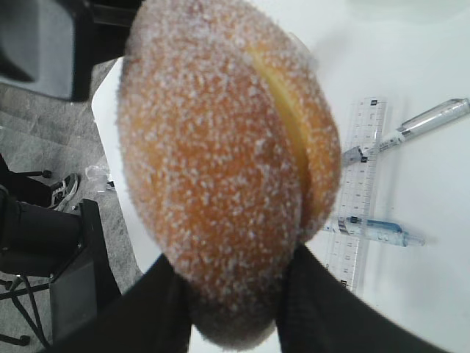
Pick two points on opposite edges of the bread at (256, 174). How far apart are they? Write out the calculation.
Physical size ≈ 5.3 cm
Edge pixels: (125, 174), (338, 174)
Size in the image = 338 − 125 = 213 px
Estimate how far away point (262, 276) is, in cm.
8.4
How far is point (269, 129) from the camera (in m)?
0.079
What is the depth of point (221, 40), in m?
0.083
